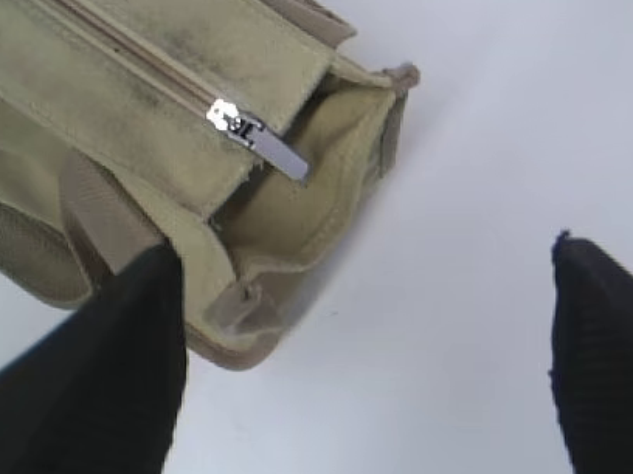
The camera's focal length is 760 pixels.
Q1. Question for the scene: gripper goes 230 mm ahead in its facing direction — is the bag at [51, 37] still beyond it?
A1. no

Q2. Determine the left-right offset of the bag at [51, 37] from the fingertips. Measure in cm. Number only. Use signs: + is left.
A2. 11.2

